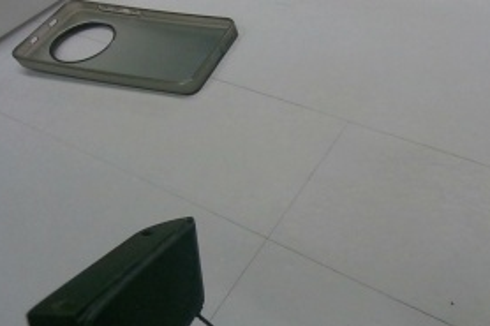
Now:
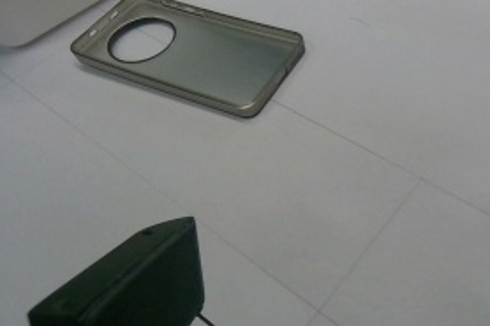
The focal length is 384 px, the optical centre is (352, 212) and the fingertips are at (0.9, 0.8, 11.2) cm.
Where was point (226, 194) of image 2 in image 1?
[175, 158]
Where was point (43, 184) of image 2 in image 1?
out of view
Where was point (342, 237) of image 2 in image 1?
[283, 176]
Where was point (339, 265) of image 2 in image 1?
[282, 199]
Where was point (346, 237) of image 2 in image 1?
[286, 176]
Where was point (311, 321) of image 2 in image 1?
[261, 247]
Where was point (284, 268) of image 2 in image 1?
[233, 209]
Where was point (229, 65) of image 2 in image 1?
[168, 53]
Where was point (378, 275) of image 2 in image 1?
[317, 202]
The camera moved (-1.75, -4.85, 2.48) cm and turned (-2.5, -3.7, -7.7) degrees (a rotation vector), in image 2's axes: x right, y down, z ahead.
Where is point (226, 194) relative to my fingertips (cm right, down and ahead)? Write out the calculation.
In image 1: (175, 158)
Lens distortion: small
Without the rotation = (175, 158) rotated by (2.5, 3.7, 7.7) degrees = (213, 121)
Parallax in y = 121 − 194 = -73 px
Pixels from centre = 121 − 212 = -91 px
Depth = (focal length × move down − pixels from centre × move ahead) / parallax = (384 × (-4.85) − (-91) × 2.48) / (-73) = (-1862.4 − (-225.68)) / (-73) = -1636.72 / (-73) = 22.4 cm
Right of the camera = (x − centre x) × depth / focal length = (226 − 352) × 22.4 / 384 = -7.3 cm
Down from the camera = (y − centre y) × depth / focal length = (194 − 212) × 22.4 / 384 = -1.1 cm
From the fingertips = (right, down, depth) − fingertips = (-7.3, -1.1, 22.4) − (0.9, 0.8, 11.2) = (-8.2, -1.9, 11.2) cm
If I closed now, would that point be between the fingertips? no
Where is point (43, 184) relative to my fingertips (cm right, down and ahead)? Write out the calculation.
In image 1: out of view, so can't triangulate
Estimated depth ≈ 23.9 cm
Right of the camera ≈ -19.5 cm
Down from the camera ≈ -1.8 cm
From the fingertips = (right, down, depth) − fingertips = (-19.5, -1.8, 23.9) − (0.9, 0.8, 11.2) = (-20.4, -2.6, 12.7) cm
If I closed now, would that point be between the fingertips? no
